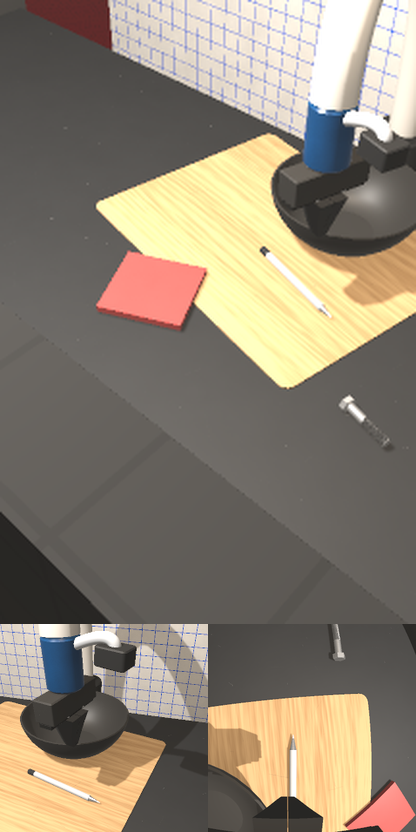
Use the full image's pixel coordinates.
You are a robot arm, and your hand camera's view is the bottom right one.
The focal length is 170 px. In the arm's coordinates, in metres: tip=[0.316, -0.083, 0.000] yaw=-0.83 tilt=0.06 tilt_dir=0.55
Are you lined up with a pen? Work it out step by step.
Pen: pixel (293, 768)
Spot straight below the gripper: (286, 773)
Offset right in the picture ≈ 0.008 m
Offset up in the picture ≈ 0.009 m
Picture right, in the arm's axes = (cos(yaw), sin(yaw)) = (cos(-0.83), sin(-0.83)) = (0.675, -0.738)
Picture up, in the arm's axes = (-sin(yaw), cos(yaw)) = (0.738, 0.675)
Move = offset right × picture right + offset up × picture up = 0.008 × (0.675, -0.738) + 0.009 × (0.738, 0.675) = (0.012, 0.000) m
Target = tip + move = (0.316, -0.083) + (0.012, 0.000) = (0.328, -0.083) m
Distance to move = √(0.012² + 0.000²) = 0.012 m
Lined up (within 0.02 m)? 0.012 < 0.02, so yes
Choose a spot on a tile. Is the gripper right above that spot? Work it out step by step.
Tile: pixel (384, 811)
Spot straight below the gripper: (286, 773)
Offset right in the picture ≈ 0.154 m
Offset up in the picture ≈ -0.072 m
Picture right, in the arm's axes = (cos(yaw), sin(yaw)) = (cos(-0.83), sin(-0.83)) = (0.675, -0.738)
Picture up, in the arm's axes = (-sin(yaw), cos(yaw)) = (0.738, 0.675)
Move = offset right × picture right + offset up × picture up = 0.154 × (0.675, -0.738) + (-0.072) × (0.738, 0.675) = (0.051, -0.162) m
Target = tip + move = (0.316, -0.083) + (0.051, -0.162) = (0.367, -0.245) m
Distance to move = √(0.051² + (-0.162)²) = 0.170 m
Lined up (within 0.02 m)? 0.170 ≥ 0.02, so no
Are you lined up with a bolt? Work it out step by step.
Bolt: pixel (337, 644)
Spot straight below the gripper: (286, 773)
Offset right in the picture ≈ 0.069 m
Offset up in the picture ≈ 0.174 m
Picture right, in the arm's axes = (cos(yaw), sin(yaw)) = (cos(-0.83), sin(-0.83)) = (0.675, -0.738)
Picture up, in the arm's axes = (-sin(yaw), cos(yaw)) = (0.738, 0.675)
Move = offset right × picture right + offset up × picture up = 0.069 × (0.675, -0.738) + 0.174 × (0.738, 0.675) = (0.175, 0.067) m
Target = tip + move = (0.316, -0.083) + (0.175, 0.067) = (0.491, -0.016) m
Distance to move = √(0.175² + 0.067²) = 0.187 m
Lined up (within 0.02 m)? 0.187 ≥ 0.02, so no
